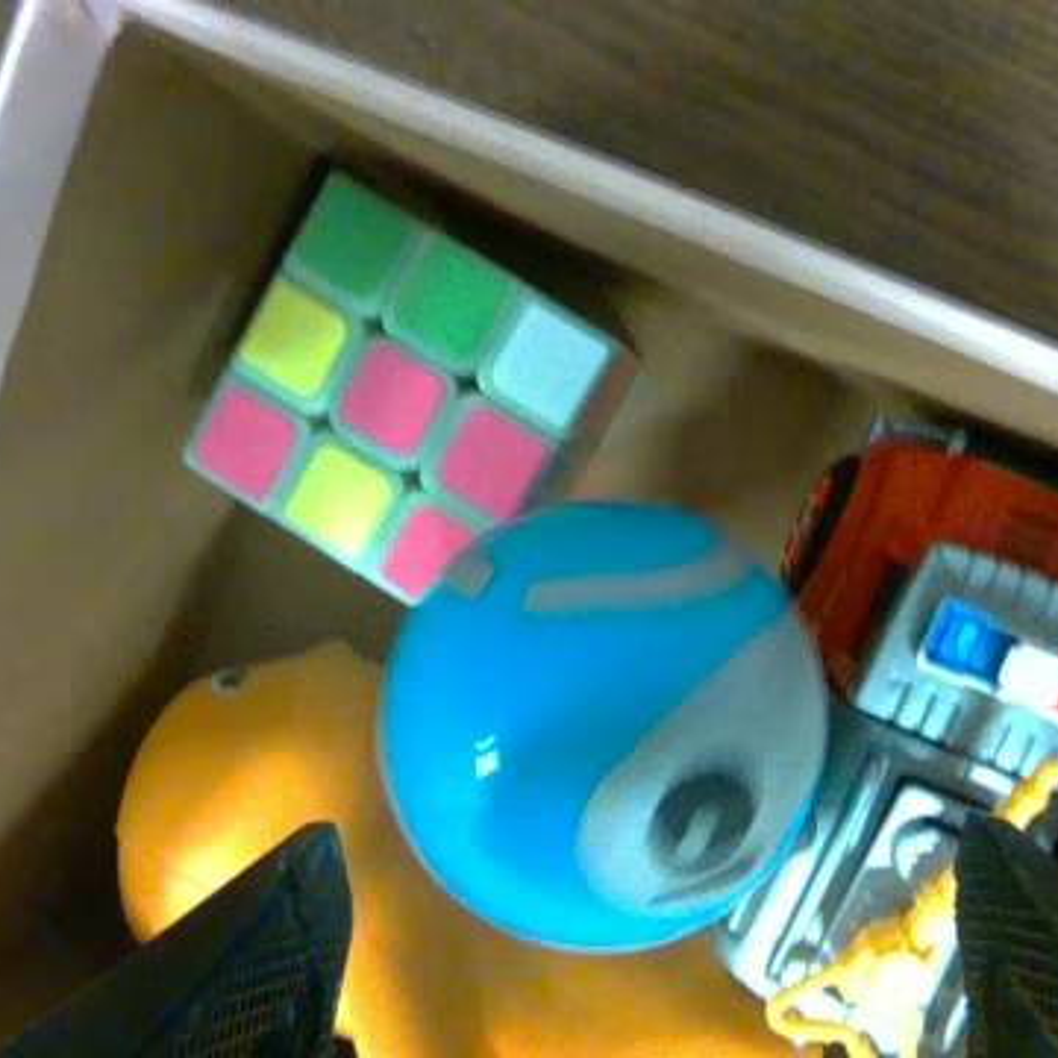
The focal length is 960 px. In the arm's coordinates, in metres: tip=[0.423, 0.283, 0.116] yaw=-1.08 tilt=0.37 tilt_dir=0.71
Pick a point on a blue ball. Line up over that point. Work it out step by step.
Blue ball: at (606, 677)
Spot straight below the gripper: (641, 796)
Gap right in the picture ≈ -0.005 m
Gap up in the picture ≈ 0.015 m
Picture right, in the arm's axes = (cos(yaw), sin(yaw)) = (cos(-1.08), sin(-1.08)) = (0.471, -0.882)
Picture up, in the arm's axes = (-sin(yaw), cos(yaw)) = (0.882, 0.471)
Move = gap right * picture right + gap up * picture up = -0.005 * (0.471, -0.882) + 0.015 * (0.882, 0.471) = (0.011, 0.011) m
New position = tip + move = (0.423, 0.283) + (0.011, 0.011) = (0.434, 0.294) m
Distance to move = sqrt(0.011^2 + 0.011^2) = 0.016 m
Lined up before moving (within 0.02 m)? 0.016 < 0.02, so yes
